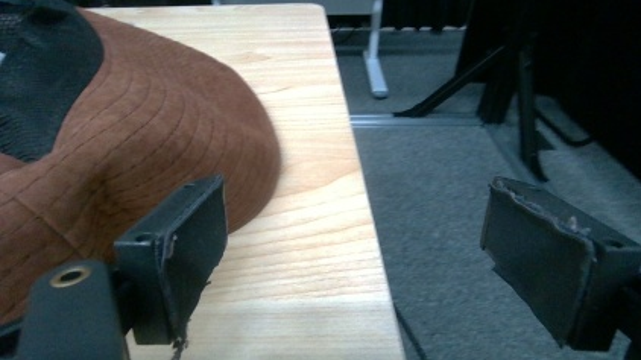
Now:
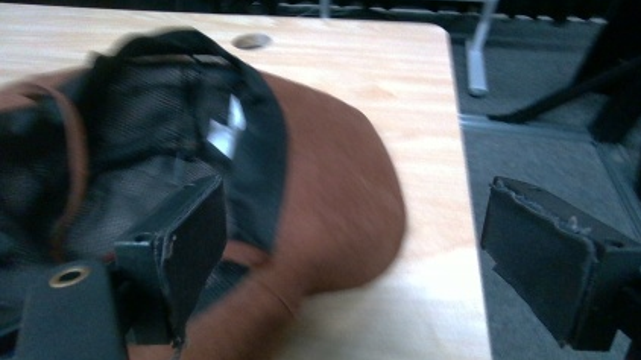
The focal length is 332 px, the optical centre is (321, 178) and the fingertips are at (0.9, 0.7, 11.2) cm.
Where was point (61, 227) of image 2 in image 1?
out of view
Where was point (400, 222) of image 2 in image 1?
[271, 155]
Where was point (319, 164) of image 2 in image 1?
[148, 86]
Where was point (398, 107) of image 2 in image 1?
[275, 66]
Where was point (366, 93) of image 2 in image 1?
[241, 59]
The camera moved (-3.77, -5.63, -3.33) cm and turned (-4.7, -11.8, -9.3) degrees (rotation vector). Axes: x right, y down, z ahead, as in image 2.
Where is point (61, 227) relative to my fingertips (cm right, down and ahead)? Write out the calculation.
Same point in image 1: out of view, so can't triangulate
Depth by eye ≈ 22.5 cm
Right of the camera ≈ -17.9 cm
Down from the camera ≈ 3.3 cm
Offset = (right, down, depth) − fingertips = (-17.9, 3.3, 22.5) − (0.9, 0.7, 11.2) = (-18.8, 2.6, 11.3) cm
If I closed now, would that point be between the fingertips? no
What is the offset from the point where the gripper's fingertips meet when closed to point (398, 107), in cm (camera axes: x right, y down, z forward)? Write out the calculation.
Same point in image 1: (275, 66)
Lens distortion: small
With the camera's turn undone = (275, 66) rotated by (4.7, 11.8, 9.3) degrees = (365, 34)
Shift in y = 34 − 107 = -73 px
Pixels from centre = 34 − 178 = -144 px
Depth = (focal length × move down − pixels from centre × move ahead) / shift = (332 × (-5.63) − (-144) × (-3.33)) / (-73) = (-1869.16 − 479.52) / (-73) = -2348.68 / (-73) = 32.2 cm
Right of the camera = (x − centre x) × depth / focal length = (398 − 321) × 32.2 / 332 = 7.5 cm
Down from the camera = (y − centre y) × depth / focal length = (107 − 178) × 32.2 / 332 = -6.9 cm
Offset = (right, down, depth) − fingertips = (7.5, -6.9, 32.2) − (0.9, 0.7, 11.2) = (6.6, -7.6, 21.0) cm
If I closed now, would that point be between the fingertips? no
